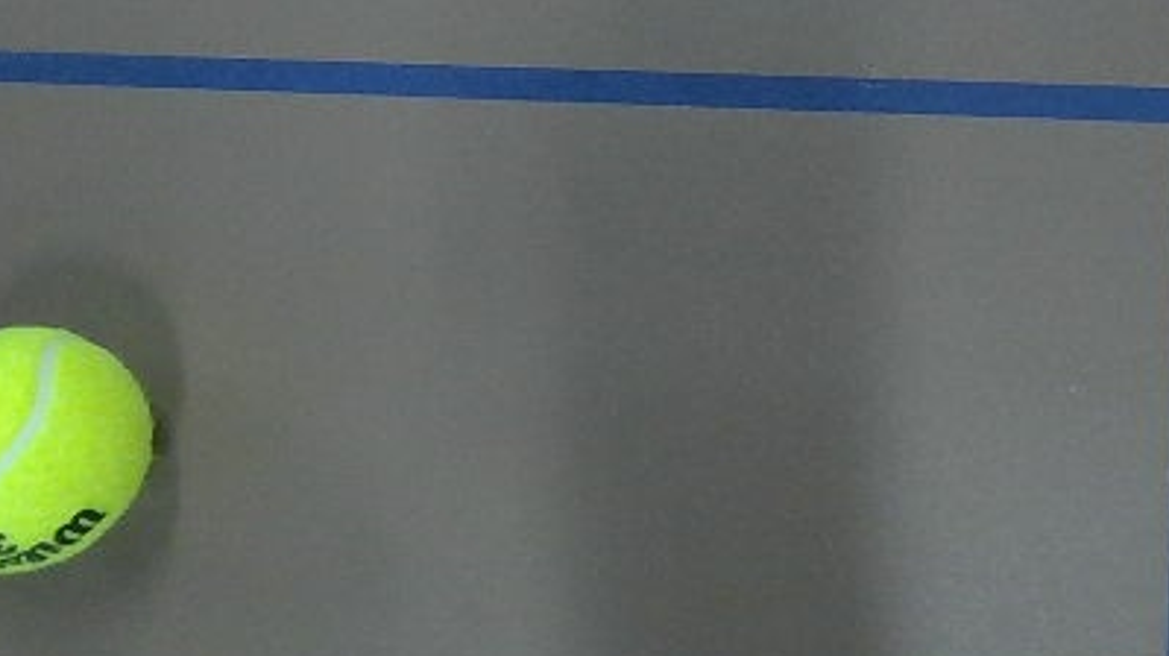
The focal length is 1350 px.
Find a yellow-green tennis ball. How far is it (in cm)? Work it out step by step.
Pixel: (16, 434)
Edges: (14, 329), (14, 572)
Size in pixels = 572 - 329 = 243 px
Real size ≈ 6.6 cm
Distance = focal length × real size / size in pixels = 1350 × 6.6 / 243 = 36.7 cm
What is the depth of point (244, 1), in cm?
42.3
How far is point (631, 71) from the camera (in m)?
0.407
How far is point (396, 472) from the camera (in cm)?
40.9
